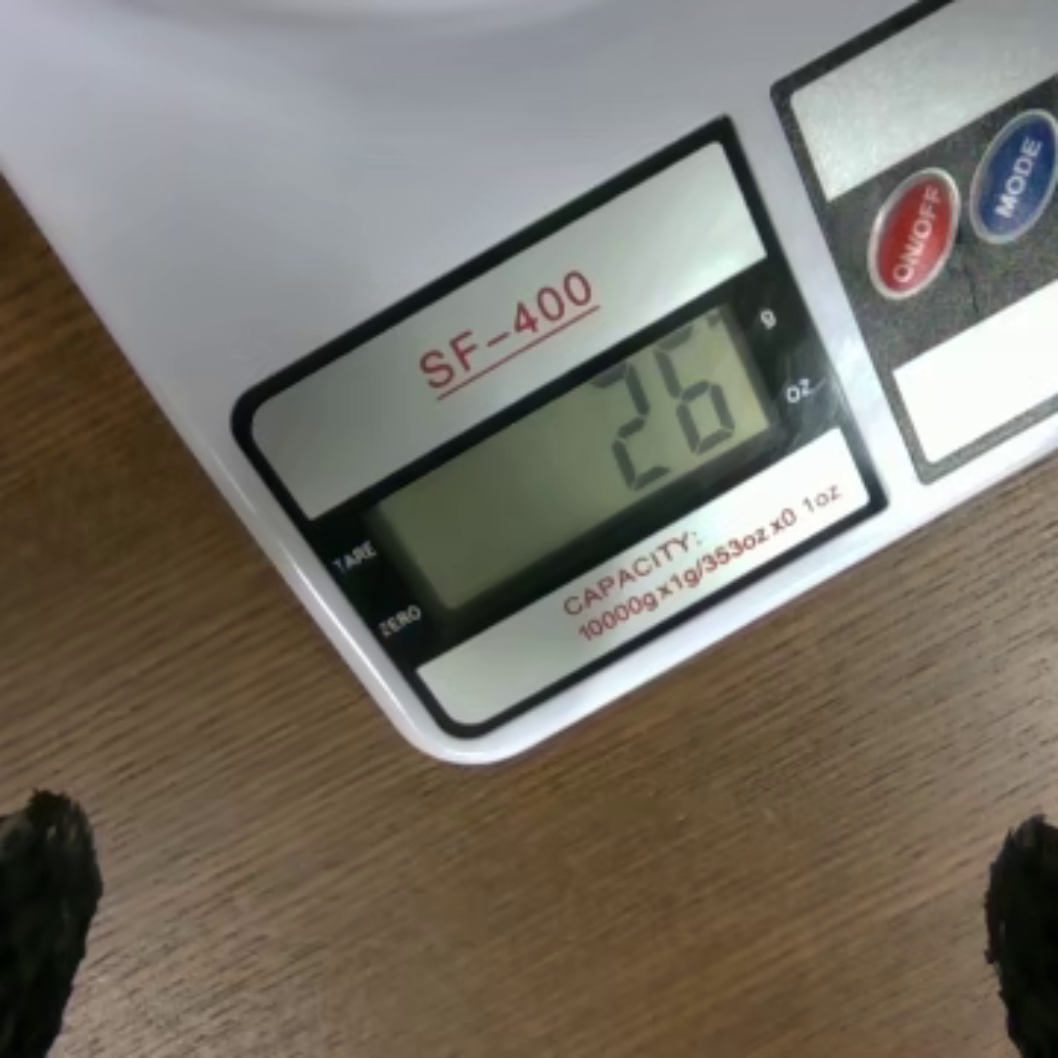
- Find the true width of the display at (665, 412).
- Close to 1.7 centimeters.
- Whats the length of the display at (665, 412)
- Probably 5.0 centimeters.
- Where along the depth axis is the display at (665, 412), counting from the camera?
- Looks like 12.1 centimeters.
